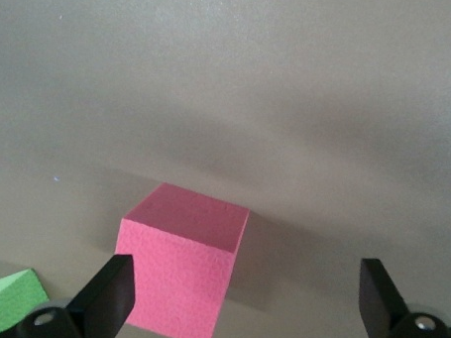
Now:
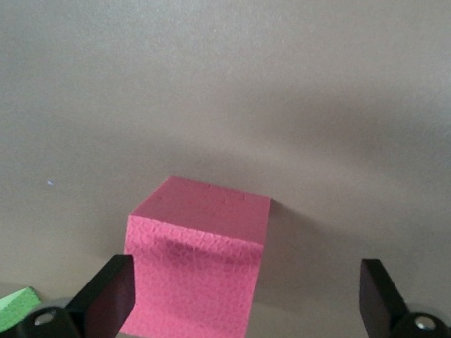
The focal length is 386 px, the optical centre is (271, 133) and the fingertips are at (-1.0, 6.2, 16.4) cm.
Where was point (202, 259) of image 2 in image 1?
[181, 261]
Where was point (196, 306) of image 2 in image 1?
[173, 301]
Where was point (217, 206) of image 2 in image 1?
[200, 215]
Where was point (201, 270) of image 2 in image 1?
[180, 270]
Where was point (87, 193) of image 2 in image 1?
[89, 191]
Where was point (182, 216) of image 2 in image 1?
[168, 222]
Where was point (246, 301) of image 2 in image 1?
[216, 300]
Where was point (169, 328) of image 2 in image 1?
[149, 317]
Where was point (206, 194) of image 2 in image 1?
[192, 202]
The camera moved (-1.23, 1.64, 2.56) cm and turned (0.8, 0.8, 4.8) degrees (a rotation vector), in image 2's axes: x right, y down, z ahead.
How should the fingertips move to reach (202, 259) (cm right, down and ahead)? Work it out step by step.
Same point in image 1: (181, 261)
Lens distortion: small
With the camera's turn undone = (181, 261) rotated by (-0.8, -0.8, -4.8) degrees = (186, 275)
Shift in x = 186 - 202 = -16 px
Pixels from centre = 186 - 271 = -85 px
Depth = (focal length × move right - pixels from centre × move ahead) / shift = (386 × (-1.23) - (-85) × 2.56) / (-16) = (-474.78 - (-217.6)) / (-16) = -257.18 / (-16) = 16.1 cm
Right of the camera = (x - centre x) × depth / focal length = (202 - 271) × 16.1 / 386 = -2.9 cm
Down from the camera = (y - centre y) × depth / focal length = (259 - 133) × 16.1 / 386 = 5.3 cm
Offset = (right, down, depth) - fingertips = (-2.9, 5.3, 16.1) - (-1.0, 6.2, 16.4) = (-1.9, -0.9, -0.3) cm
Would the fingertips close on that exact spot? yes
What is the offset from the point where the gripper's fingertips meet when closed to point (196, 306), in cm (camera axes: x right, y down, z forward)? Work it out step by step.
Same point in image 1: (173, 301)
Lens distortion: small
With the camera's turn undone = (173, 301) rotated by (-0.8, -0.8, -4.8) degrees = (181, 316)
Shift in x = 181 - 196 = -15 px
Pixels from centre = 181 - 271 = -90 px
Depth = (focal length × move right - pixels from centre × move ahead) / shift = (386 × (-1.23) - (-90) × 2.56) / (-15) = (-474.78 - (-230.4)) / (-15) = -244.38 / (-15) = 16.3 cm
Right of the camera = (x - centre x) × depth / focal length = (196 - 271) × 16.3 / 386 = -3.2 cm
Down from the camera = (y - centre y) × depth / focal length = (306 - 133) × 16.3 / 386 = 7.3 cm
Offset = (right, down, depth) - fingertips = (-3.2, 7.3, 16.3) - (-1.0, 6.2, 16.4) = (-2.2, 1.1, -0.1) cm
Would the fingertips close on that exact spot? maybe
